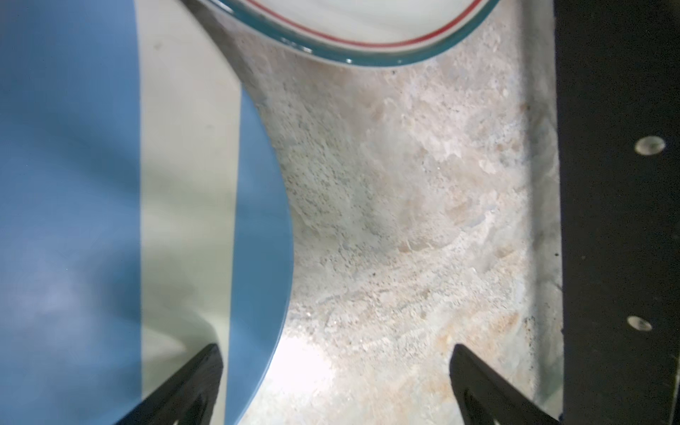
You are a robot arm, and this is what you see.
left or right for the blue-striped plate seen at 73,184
Left.

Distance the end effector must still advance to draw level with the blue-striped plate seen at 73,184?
0.7 centimeters.

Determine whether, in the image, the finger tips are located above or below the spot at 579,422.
Above.

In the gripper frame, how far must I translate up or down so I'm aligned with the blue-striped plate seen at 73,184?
6.4 centimeters up.

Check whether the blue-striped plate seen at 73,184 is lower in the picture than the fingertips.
No.

